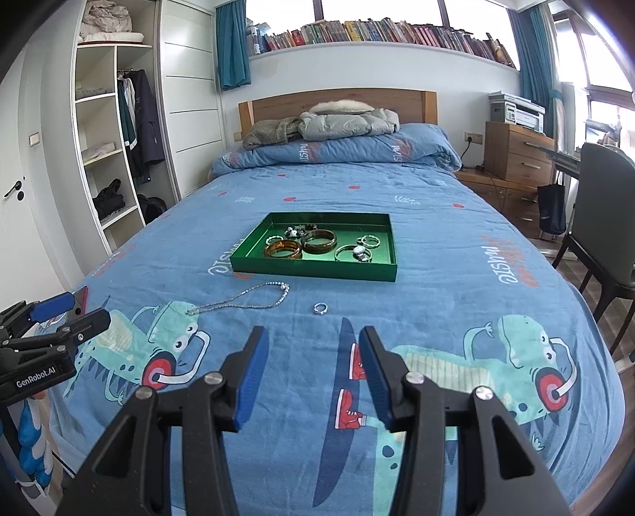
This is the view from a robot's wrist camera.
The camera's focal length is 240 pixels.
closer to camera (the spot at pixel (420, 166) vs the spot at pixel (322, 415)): The spot at pixel (322, 415)
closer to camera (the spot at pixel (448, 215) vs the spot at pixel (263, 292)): The spot at pixel (263, 292)
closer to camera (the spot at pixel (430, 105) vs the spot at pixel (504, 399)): The spot at pixel (504, 399)
